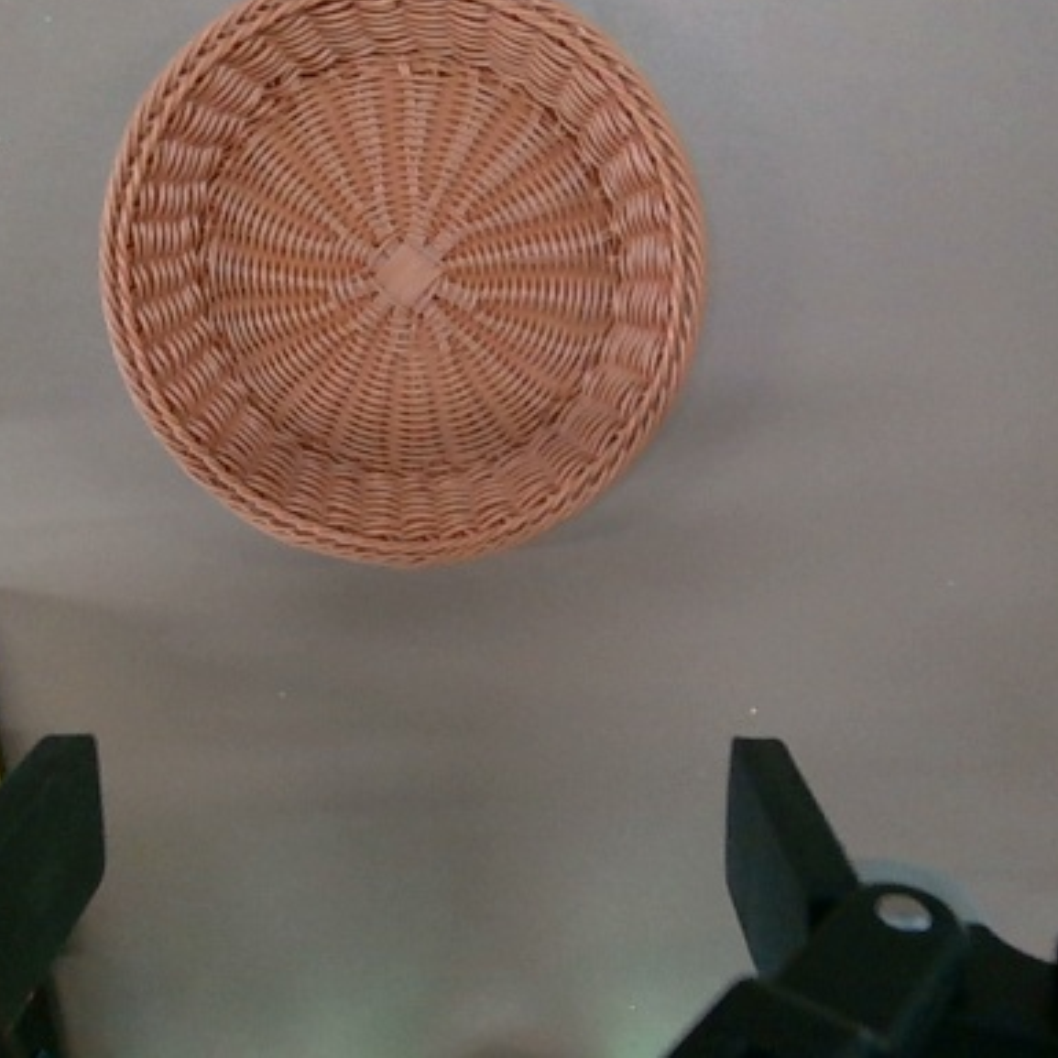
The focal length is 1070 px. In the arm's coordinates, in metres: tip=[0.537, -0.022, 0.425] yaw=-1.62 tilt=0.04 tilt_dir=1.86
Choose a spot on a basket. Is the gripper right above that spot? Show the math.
Basket: at (405, 212)
Spot straight below the gripper: (501, 374)
Offset right in the image ~ -0.048 m
Offset up in the image ~ 0.085 m
Image right, in the arm's axes = (cos(yaw), sin(yaw)) = (cos(-1.62), sin(-1.62)) = (-0.049, -0.999)
Image up, in the arm's axes = (-sin(yaw), cos(yaw)) = (0.999, -0.049)
Move = offset right * image right + offset up * image up = -0.048 * (-0.049, -0.999) + 0.085 * (0.999, -0.049) = (0.087, 0.044) m
Target = tip + move = (0.537, -0.022) + (0.087, 0.044) = (0.624, 0.022) m
Distance to move = sqrt(0.087**2 + 0.044**2) = 0.097 m
Lined up (within 0.02 m)? 0.097 >= 0.02, so no
